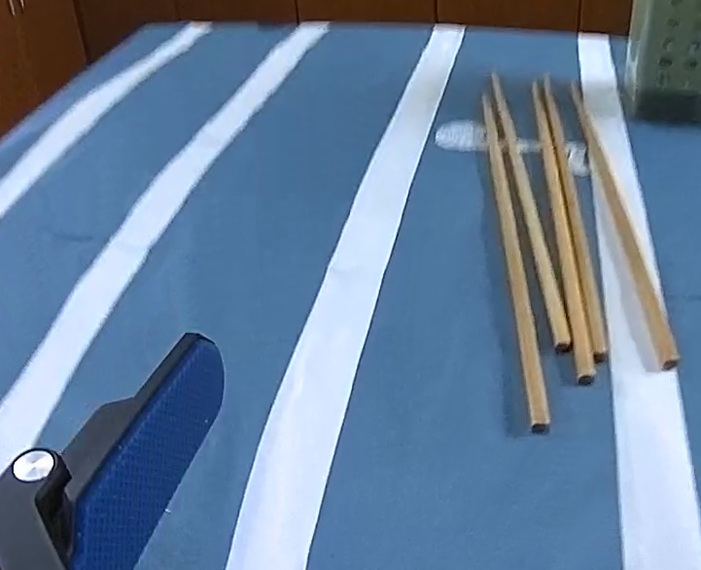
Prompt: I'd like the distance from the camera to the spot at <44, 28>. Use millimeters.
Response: Maybe 1522 mm.

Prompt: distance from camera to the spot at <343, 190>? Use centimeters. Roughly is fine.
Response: Maybe 34 cm.

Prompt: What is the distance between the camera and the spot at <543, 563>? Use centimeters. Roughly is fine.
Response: About 18 cm.

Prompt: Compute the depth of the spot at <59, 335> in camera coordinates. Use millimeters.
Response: 275 mm or so.

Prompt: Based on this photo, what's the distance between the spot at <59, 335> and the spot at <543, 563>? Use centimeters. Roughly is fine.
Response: That's roughly 23 cm.

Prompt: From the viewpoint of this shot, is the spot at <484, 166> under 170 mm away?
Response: No.

